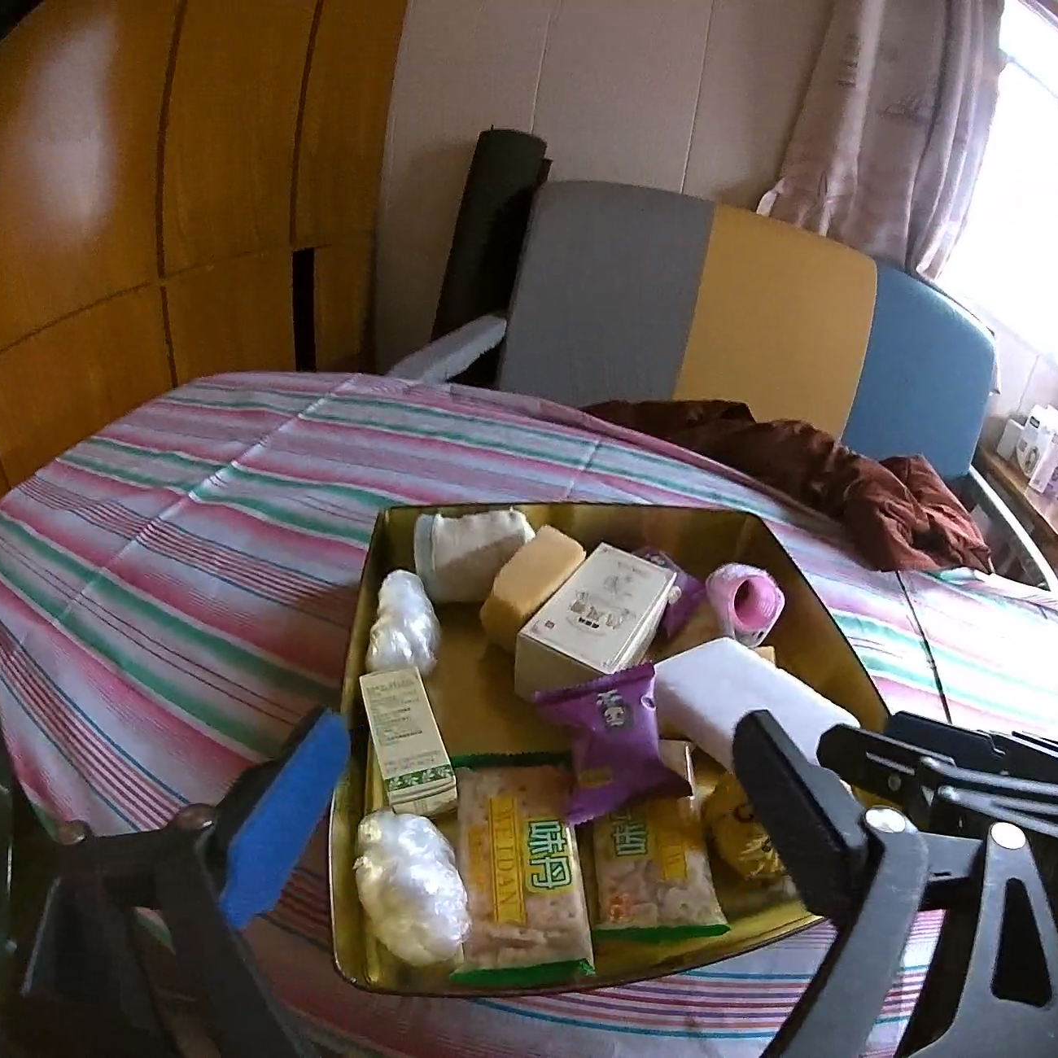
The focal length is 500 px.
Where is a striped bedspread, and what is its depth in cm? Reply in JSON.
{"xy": [158, 592], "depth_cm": 29.1}
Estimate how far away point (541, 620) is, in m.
0.252
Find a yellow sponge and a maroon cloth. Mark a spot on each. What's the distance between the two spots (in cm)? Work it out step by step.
Yellow sponge: at (551, 556), depth ~ 28.6 cm
Maroon cloth: at (904, 519), depth ~ 43.7 cm
Offset in the image plane ~ 39.7 cm
Depth offset = 43.7 - 28.6 = 15.1 cm
Distance = sqrt(offset in the image plane**2 + depth offset**2) = sqrt(39.7**2 + 15.1**2) = 42.5 cm
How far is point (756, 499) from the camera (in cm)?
48.4
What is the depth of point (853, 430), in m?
0.883
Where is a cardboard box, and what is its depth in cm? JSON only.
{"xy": [596, 626], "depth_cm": 25.2}
